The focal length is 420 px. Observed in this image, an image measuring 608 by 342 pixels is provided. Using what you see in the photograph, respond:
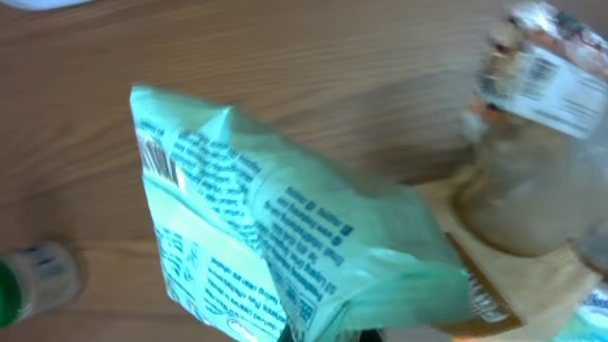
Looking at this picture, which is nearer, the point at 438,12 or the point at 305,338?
the point at 305,338

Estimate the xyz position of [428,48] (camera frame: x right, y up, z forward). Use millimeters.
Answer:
(89, 86, 295)

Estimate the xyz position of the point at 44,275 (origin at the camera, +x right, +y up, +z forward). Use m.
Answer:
(-0.240, -0.098, 0.410)

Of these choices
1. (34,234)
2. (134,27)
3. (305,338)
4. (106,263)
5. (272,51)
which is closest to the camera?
(305,338)

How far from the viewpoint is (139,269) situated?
41.8 centimetres

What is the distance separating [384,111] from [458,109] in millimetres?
53

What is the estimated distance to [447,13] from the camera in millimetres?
288

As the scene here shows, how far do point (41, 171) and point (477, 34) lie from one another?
0.43 metres

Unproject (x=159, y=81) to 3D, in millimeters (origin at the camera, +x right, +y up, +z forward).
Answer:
(-125, 78, 386)

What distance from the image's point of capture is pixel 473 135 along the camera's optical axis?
0.29 m

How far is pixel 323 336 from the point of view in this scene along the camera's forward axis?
69 millimetres

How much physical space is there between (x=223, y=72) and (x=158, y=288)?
0.21 m

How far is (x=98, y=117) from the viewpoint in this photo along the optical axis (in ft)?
1.37

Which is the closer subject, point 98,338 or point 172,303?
point 172,303

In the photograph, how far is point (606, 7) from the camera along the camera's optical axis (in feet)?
0.82

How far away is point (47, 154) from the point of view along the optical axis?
447mm

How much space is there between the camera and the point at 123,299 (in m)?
0.43

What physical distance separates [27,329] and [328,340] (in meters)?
0.55

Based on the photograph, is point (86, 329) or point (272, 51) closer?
point (272, 51)

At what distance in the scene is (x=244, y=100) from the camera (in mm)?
355

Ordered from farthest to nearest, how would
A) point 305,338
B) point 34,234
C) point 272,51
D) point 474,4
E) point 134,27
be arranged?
1. point 34,234
2. point 134,27
3. point 272,51
4. point 474,4
5. point 305,338

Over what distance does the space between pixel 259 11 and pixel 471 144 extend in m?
0.19

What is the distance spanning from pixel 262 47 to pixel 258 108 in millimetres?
48
